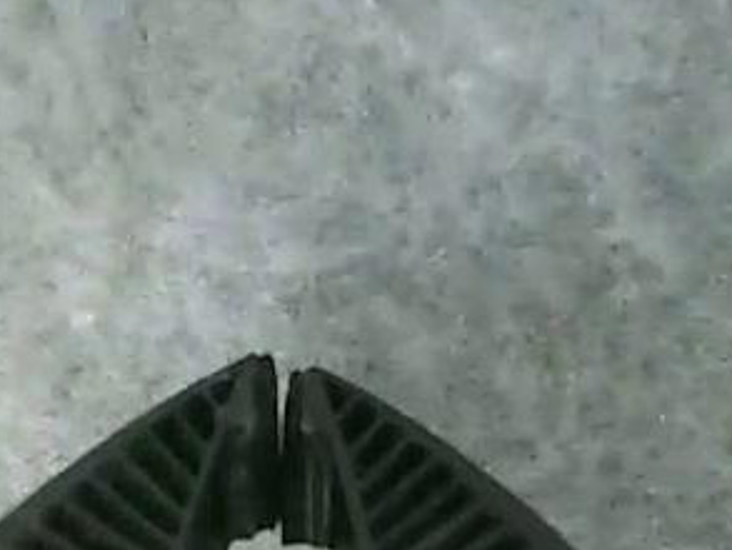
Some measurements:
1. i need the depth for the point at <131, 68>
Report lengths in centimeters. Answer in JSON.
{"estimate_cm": 14.2}
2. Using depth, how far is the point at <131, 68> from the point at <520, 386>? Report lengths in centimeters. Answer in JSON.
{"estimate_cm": 6.6}
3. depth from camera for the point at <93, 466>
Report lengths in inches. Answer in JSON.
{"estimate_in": 4.2}
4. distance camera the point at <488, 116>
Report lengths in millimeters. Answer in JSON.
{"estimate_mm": 147}
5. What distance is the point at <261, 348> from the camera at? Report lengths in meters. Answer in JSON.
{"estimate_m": 0.147}
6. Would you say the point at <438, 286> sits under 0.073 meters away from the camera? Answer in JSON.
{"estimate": false}
